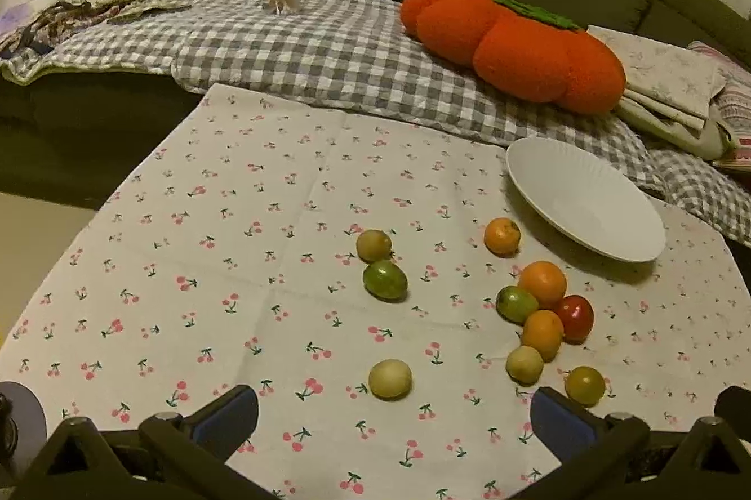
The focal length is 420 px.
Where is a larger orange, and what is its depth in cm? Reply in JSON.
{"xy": [542, 280], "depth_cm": 33.6}
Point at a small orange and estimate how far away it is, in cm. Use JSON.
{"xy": [501, 234], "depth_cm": 37.0}
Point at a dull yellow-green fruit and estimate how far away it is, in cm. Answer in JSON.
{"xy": [523, 364], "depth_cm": 28.7}
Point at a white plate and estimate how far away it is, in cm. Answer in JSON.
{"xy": [592, 203], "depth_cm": 47.6}
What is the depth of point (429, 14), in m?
0.476
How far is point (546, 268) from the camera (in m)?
0.340
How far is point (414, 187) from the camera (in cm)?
42.1
